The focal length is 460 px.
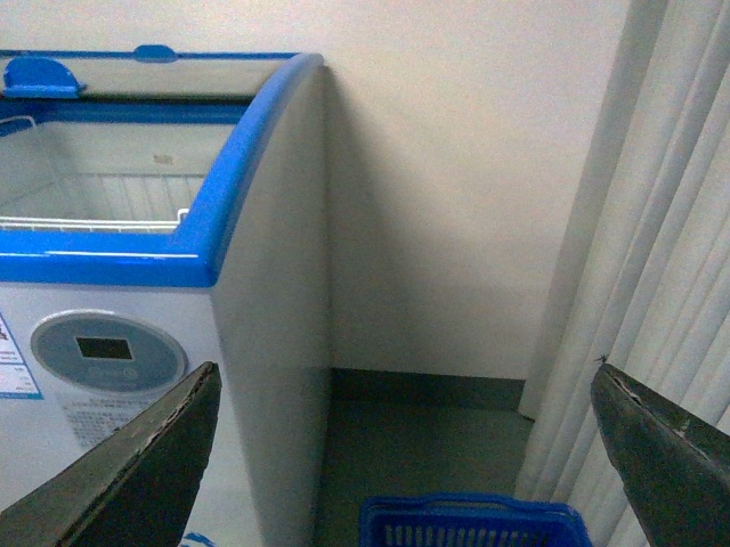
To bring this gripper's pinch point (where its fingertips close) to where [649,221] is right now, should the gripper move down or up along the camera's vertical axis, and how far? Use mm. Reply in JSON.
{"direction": "up", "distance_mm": 92}

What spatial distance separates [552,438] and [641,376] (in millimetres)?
311

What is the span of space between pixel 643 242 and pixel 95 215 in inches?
36.81

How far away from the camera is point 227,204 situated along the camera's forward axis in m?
0.33

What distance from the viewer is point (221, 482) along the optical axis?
407mm

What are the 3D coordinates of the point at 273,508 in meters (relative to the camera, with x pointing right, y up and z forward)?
(-0.102, -0.255, 0.500)

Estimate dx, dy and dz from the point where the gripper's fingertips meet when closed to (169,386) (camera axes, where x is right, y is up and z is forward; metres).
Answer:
(-0.155, -0.059, 0.238)

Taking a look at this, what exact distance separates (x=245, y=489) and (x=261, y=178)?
0.28 metres

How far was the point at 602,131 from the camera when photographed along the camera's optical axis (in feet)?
2.25

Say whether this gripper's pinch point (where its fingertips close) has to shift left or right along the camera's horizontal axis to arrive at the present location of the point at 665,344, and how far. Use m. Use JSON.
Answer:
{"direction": "right", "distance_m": 0.335}

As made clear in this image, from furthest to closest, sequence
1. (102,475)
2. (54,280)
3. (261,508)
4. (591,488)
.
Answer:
(591,488) > (261,508) > (54,280) > (102,475)

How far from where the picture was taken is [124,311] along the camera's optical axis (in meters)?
0.30

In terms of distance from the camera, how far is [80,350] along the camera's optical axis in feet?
1.06

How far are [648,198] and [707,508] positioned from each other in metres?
0.57

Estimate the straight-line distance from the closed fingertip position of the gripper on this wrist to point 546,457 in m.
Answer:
0.89

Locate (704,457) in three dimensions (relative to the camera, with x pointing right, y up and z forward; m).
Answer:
(0.053, -0.028, 0.071)

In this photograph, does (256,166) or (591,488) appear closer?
(256,166)

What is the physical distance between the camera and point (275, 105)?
46.8 centimetres

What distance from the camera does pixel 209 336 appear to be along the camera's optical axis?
0.31 m

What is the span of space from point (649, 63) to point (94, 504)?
2.414 feet

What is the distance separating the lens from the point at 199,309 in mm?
299

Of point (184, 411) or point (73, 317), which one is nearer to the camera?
point (184, 411)

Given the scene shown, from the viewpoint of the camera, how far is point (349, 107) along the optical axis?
0.76m

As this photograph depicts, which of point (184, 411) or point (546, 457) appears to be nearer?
point (184, 411)

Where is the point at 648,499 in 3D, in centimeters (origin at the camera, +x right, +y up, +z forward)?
(5.2, -4.1, 8.3)

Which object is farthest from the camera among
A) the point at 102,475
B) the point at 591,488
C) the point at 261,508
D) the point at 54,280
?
the point at 591,488

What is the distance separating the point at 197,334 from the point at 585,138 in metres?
0.70
